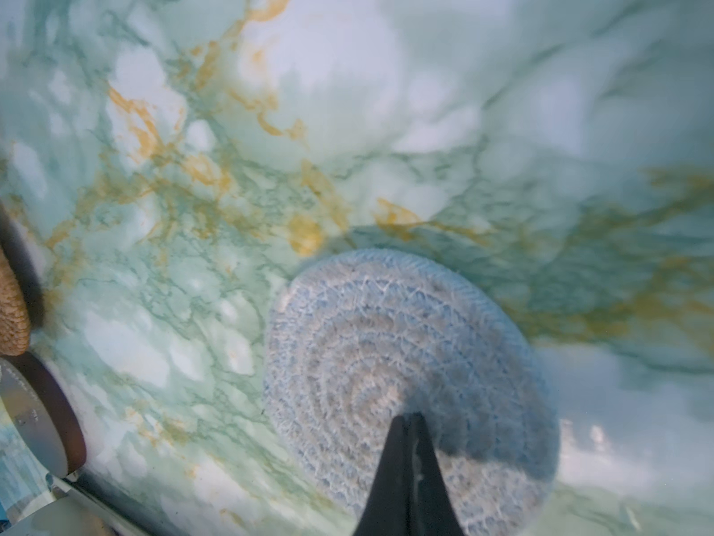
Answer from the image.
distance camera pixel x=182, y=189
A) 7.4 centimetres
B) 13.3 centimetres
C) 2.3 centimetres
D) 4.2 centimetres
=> B)
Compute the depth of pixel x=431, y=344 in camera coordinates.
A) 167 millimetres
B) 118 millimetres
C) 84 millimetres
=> C)
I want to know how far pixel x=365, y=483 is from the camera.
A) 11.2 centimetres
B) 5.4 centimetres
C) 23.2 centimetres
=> A)
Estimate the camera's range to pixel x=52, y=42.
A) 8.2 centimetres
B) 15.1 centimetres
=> B)
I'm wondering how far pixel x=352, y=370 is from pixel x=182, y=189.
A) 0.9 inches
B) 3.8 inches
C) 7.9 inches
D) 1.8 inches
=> B)
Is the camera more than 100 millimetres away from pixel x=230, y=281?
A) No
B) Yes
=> B)
